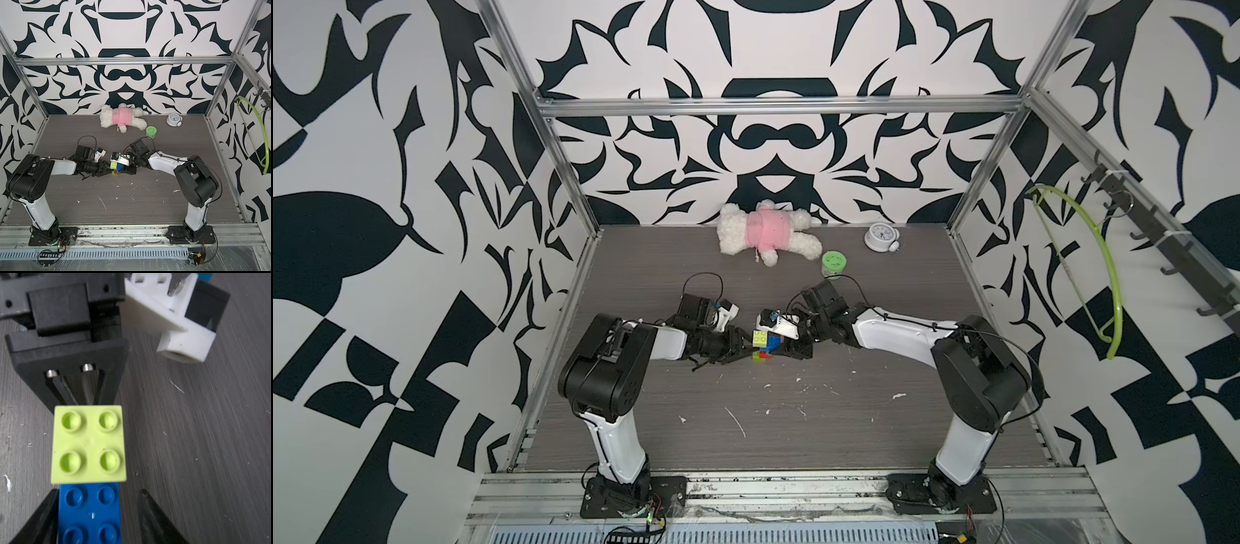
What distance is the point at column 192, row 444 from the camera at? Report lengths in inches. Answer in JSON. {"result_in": 7.6}
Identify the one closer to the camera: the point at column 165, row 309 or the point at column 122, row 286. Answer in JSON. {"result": "point at column 122, row 286"}
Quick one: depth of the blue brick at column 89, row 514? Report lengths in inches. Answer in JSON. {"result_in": 2.7}
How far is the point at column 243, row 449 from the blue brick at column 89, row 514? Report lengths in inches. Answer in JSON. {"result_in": 8.0}
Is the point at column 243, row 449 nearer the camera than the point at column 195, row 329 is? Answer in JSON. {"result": false}
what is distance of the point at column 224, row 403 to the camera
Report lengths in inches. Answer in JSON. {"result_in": 8.8}
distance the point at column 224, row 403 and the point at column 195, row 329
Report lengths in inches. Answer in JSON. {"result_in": 5.2}
